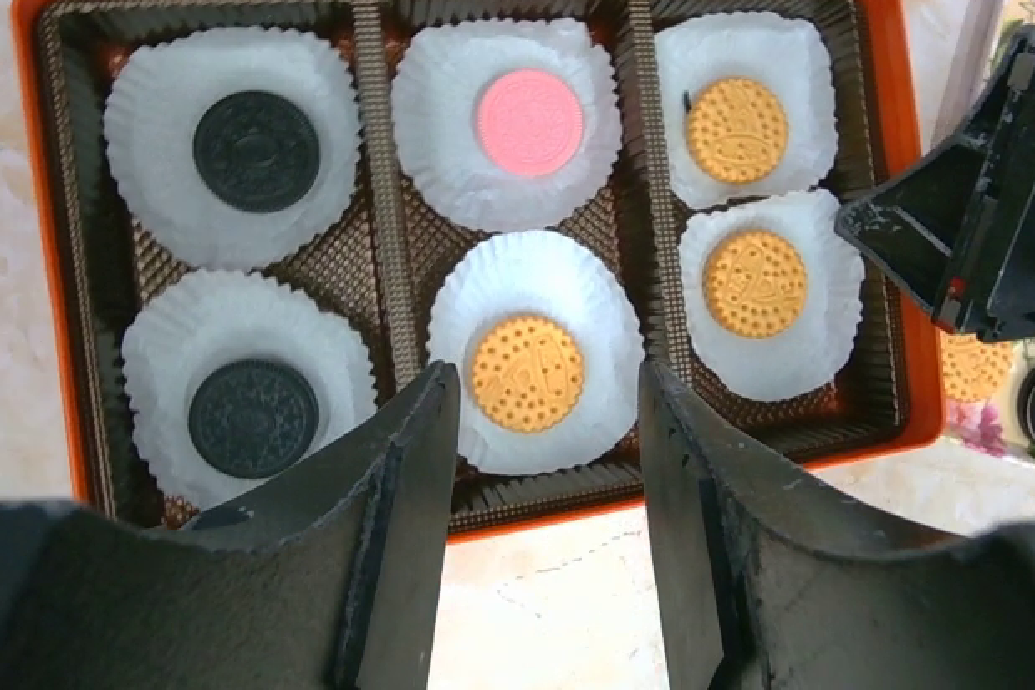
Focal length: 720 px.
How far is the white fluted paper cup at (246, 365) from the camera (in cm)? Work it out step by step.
Actual size ≈ 8.2 cm
Edges: (135, 431), (335, 314)
Size in pixels = √((335 − 135)² + (431 − 314)²) = 232 px
Distance from the camera = focal length × actual size / size in pixels = 720 × 8.2 / 232 = 25.4 cm
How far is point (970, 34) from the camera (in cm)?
36.8
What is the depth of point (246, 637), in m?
0.05
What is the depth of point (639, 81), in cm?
29.6
